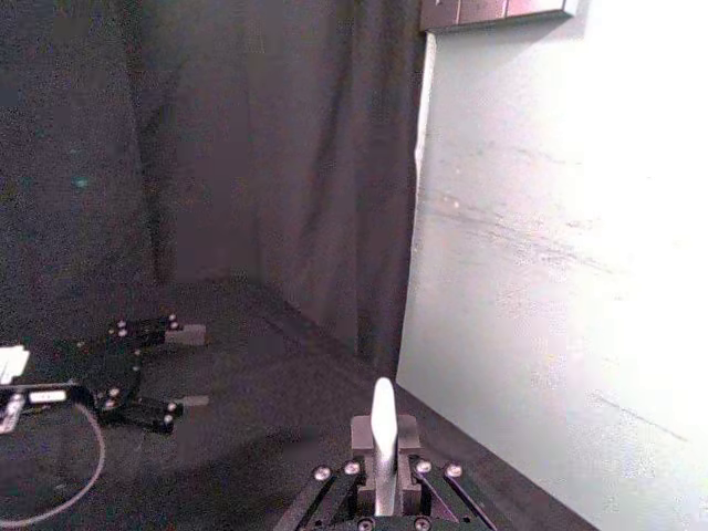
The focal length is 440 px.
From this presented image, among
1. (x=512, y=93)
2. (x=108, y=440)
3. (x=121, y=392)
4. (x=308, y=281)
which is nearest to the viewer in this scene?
(x=121, y=392)

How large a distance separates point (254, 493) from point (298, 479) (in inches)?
1.67

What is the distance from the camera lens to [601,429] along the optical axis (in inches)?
26.38

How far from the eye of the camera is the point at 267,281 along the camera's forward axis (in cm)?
82.0

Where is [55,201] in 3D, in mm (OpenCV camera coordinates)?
(-428, -93, 621)

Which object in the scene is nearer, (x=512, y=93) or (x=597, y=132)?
(x=597, y=132)

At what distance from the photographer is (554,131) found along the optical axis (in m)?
0.626

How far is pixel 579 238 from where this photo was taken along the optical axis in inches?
24.93

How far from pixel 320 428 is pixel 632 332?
1.480 ft

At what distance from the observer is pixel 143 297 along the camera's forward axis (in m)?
0.710

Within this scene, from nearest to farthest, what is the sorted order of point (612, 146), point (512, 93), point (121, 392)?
point (121, 392) → point (612, 146) → point (512, 93)

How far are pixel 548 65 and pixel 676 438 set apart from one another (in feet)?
1.790

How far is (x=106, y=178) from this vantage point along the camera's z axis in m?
0.641

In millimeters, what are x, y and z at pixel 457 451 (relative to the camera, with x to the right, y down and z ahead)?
(109, 195, 456)

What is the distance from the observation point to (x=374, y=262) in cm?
89.3

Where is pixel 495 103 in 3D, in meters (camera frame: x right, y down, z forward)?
(0.225, -0.260, 0.690)

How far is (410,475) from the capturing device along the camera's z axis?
0.127m

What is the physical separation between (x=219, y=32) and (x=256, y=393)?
0.517m

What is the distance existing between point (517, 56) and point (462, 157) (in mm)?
176

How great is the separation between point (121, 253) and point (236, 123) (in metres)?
0.277

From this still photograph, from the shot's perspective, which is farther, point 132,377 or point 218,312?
point 218,312

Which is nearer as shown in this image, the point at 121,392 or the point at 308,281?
the point at 121,392

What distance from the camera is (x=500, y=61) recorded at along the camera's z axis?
2.185ft
